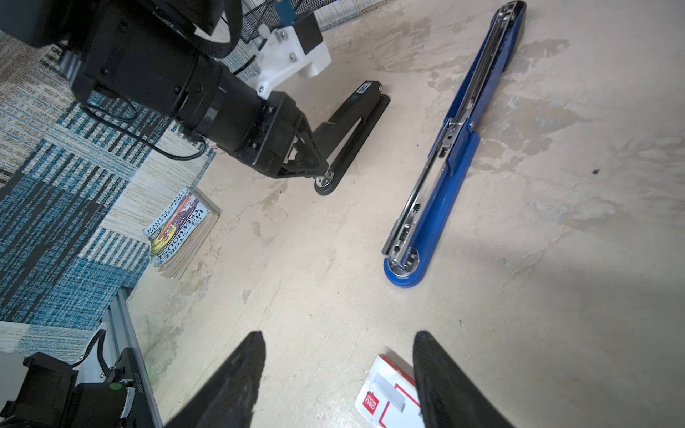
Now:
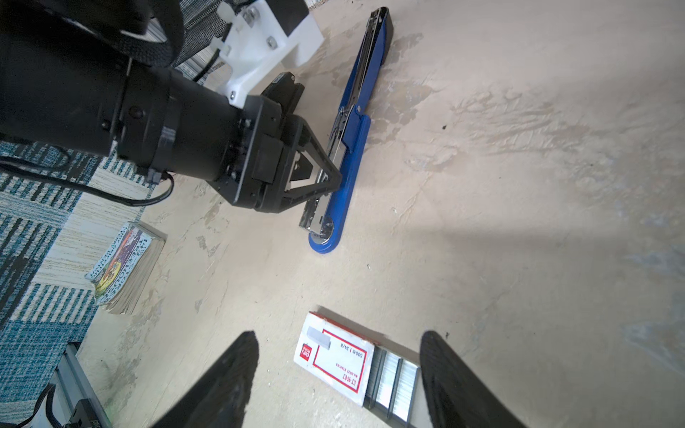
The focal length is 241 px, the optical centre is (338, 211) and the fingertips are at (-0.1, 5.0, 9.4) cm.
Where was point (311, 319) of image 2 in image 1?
[382, 365]
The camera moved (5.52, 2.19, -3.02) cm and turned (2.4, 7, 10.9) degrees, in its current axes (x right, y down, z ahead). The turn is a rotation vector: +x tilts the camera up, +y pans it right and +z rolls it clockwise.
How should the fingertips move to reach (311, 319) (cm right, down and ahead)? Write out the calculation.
Match in image 1: (382, 365)
Lens distortion: small
Corrected for the turn = (382, 365) rotated by (-2.4, -7, -10.9) degrees = (382, 367)
Parallax in x = 382 - 311 = 71 px
Pixels from centre = 382 - 338 = 44 px
Depth = (focal length · move right - pixels from centre · move ahead) / parallax = (241 · 5.52 - 44 · (-3.02)) / 71 = (1330.32 - (-132.88)) / 71 = 1463.2 / 71 = 20.6 cm
Right of the camera ≈ -2.3 cm
Down from the camera ≈ 8.7 cm
Offset = (right, down, depth) - fingertips = (-2.3, 8.7, 20.6) - (-0.1, 5.0, 9.4) = (-2.2, 3.7, 11.2) cm
Between the fingers? no
